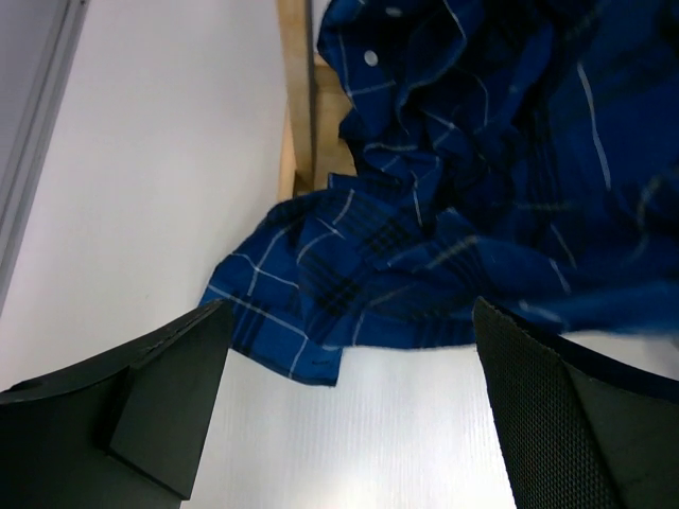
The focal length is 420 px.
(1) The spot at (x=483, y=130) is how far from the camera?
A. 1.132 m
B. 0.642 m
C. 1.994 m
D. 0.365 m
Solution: D.
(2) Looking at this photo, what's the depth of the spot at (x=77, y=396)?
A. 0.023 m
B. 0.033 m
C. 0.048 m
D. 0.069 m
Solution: D.
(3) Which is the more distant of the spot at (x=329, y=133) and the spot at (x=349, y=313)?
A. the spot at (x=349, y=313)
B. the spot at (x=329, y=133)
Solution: B.
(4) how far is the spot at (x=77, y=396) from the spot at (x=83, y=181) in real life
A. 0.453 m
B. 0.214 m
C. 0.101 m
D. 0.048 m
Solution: A.
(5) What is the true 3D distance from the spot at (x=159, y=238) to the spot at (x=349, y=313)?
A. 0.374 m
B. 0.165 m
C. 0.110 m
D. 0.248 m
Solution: D.
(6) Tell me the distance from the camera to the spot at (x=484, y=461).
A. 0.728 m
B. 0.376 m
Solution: B.
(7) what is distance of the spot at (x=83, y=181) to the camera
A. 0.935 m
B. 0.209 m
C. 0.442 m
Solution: C.
